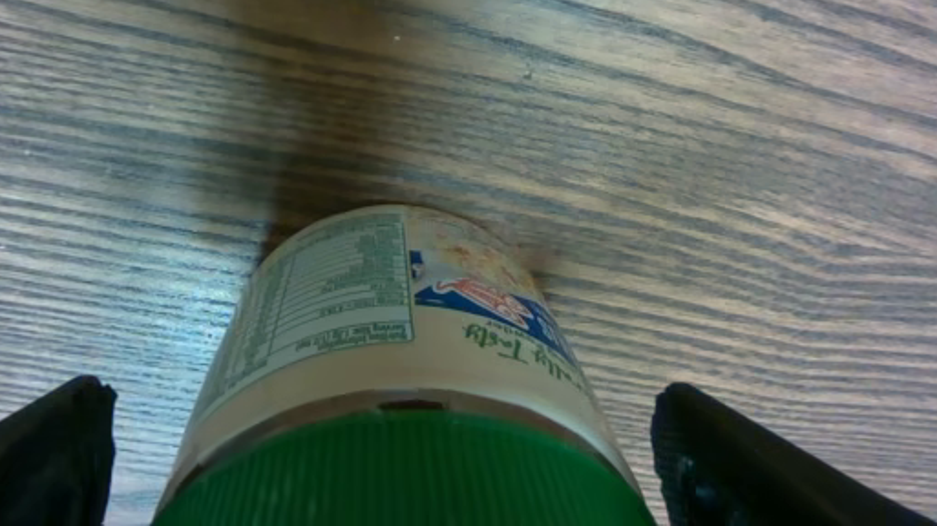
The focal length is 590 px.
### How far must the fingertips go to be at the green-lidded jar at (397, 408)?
1.3 inches

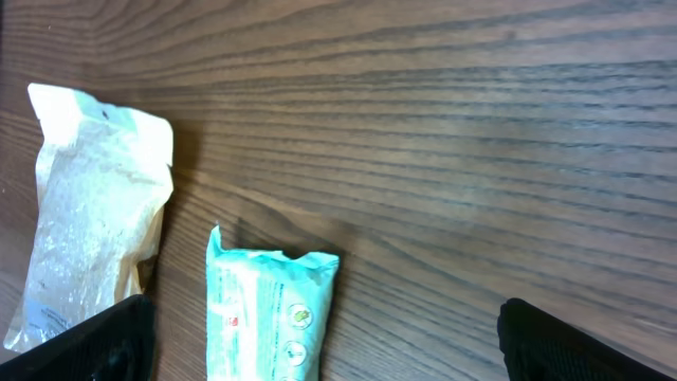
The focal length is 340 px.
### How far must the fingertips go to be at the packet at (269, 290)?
3.3 inches

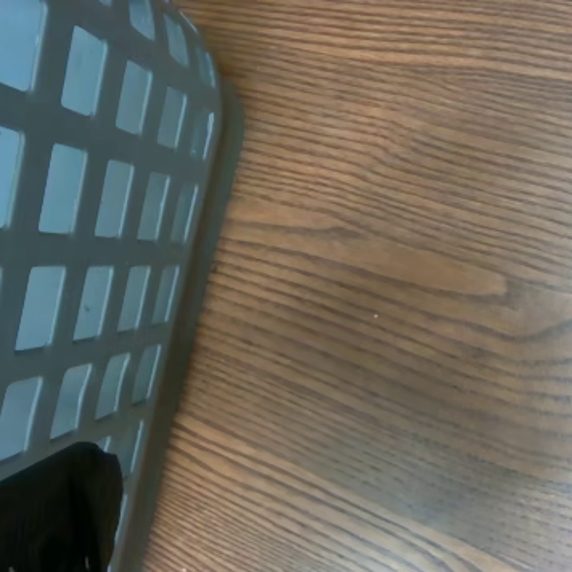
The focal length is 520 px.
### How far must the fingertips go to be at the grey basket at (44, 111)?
4.9 inches

